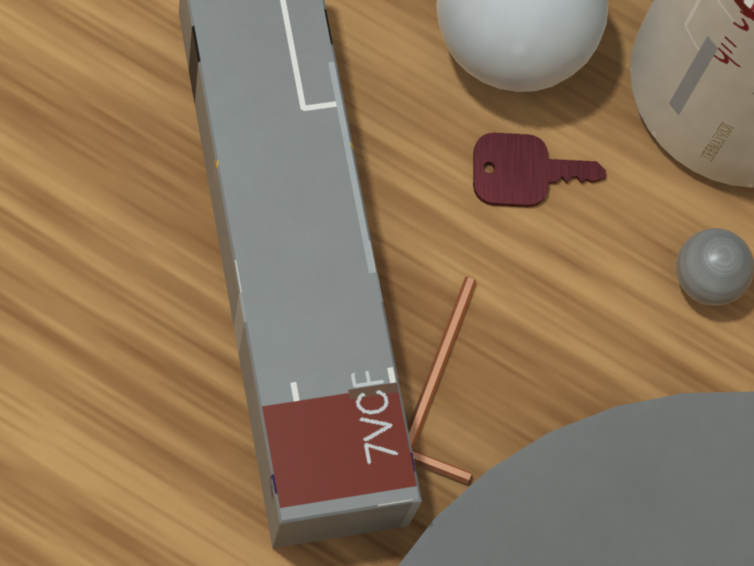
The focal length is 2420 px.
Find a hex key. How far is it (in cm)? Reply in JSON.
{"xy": [433, 385], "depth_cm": 78.5}
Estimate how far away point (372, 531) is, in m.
0.769
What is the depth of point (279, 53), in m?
0.778
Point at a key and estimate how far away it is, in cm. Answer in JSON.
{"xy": [522, 170], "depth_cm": 81.2}
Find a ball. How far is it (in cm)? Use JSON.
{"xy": [715, 266], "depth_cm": 78.5}
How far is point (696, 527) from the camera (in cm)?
77.4
